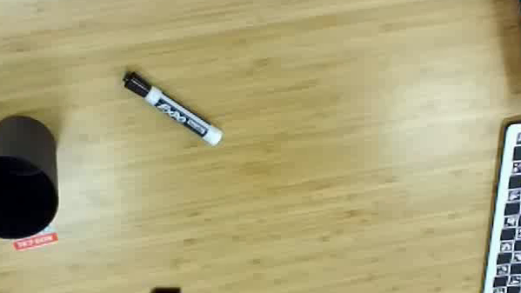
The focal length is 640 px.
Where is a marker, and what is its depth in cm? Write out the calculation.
Position in the image: (136, 84)
Edge pixels: (125, 76), (219, 140)
Span in pixels = √((219 - 125)² + (140 - 76)²) = 114 px
True span ≈ 11.8 cm
Distance = focal length · true span / span in pixels = 640 · 11.8 / 114 = 66.2 cm
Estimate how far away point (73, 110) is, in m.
0.671
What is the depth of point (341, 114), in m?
0.722
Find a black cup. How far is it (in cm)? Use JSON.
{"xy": [9, 177], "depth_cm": 65.7}
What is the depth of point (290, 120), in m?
0.716
